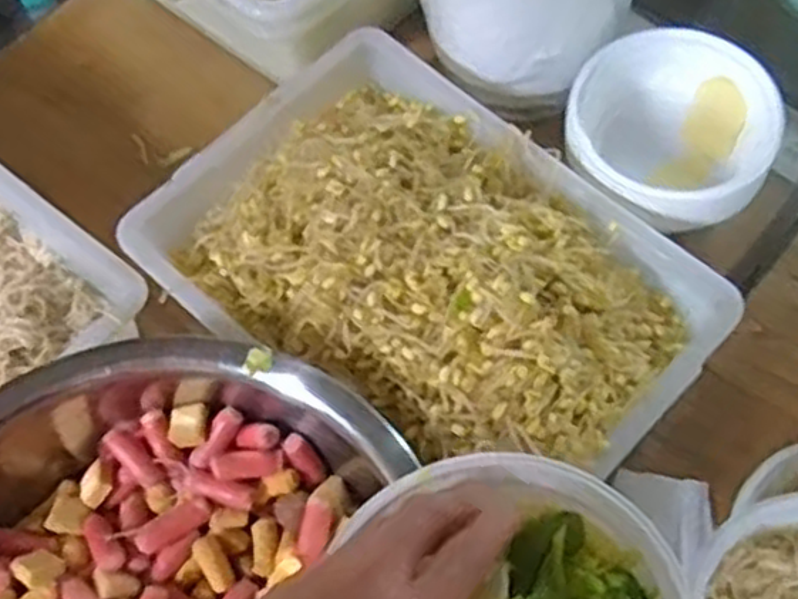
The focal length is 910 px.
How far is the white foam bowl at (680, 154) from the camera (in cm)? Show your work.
Opposite edges: (563, 128), (785, 128)
Actual size: about 17.9 cm
Size in pixels = 785 - 563 = 222 px
Depth = focal length * actual size / size in pixels = 910 * 17.9 / 222 = 73.4 cm
